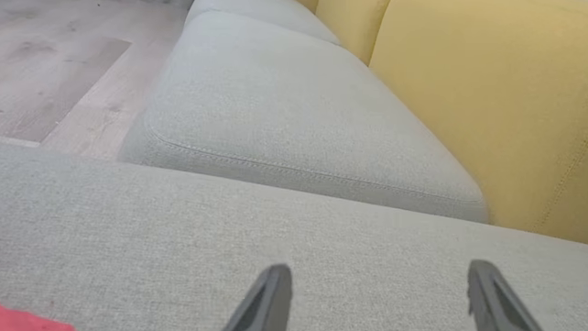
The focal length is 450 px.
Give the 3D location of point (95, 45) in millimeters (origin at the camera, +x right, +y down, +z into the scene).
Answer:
(-828, -499, 2170)

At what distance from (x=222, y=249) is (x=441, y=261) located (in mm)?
189

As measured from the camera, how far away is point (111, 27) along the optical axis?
99.03 inches

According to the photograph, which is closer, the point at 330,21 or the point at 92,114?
the point at 92,114

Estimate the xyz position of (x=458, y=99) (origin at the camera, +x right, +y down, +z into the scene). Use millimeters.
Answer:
(360, -148, 972)

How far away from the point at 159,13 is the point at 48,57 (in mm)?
1448

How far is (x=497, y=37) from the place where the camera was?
0.880 metres

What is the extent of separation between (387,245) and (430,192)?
0.310m

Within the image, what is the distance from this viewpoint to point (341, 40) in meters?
2.034

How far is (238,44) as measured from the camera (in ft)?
3.666

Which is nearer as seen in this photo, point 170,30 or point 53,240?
point 53,240

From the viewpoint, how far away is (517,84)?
0.780 m

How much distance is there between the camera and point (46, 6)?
101.49 inches

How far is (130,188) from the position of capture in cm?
40.0

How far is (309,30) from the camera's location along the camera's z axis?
1834mm

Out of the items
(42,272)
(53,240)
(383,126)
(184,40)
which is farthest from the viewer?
(184,40)

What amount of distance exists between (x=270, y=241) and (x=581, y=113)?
1.761 ft

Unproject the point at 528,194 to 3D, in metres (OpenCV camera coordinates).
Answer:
(0.385, 0.043, 0.692)

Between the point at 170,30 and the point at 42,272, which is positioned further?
the point at 170,30

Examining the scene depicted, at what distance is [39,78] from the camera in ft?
5.381

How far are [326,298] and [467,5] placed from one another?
0.954 metres

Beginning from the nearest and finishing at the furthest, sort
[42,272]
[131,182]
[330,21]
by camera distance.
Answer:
[42,272] < [131,182] < [330,21]

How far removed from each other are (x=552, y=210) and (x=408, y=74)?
0.700 metres
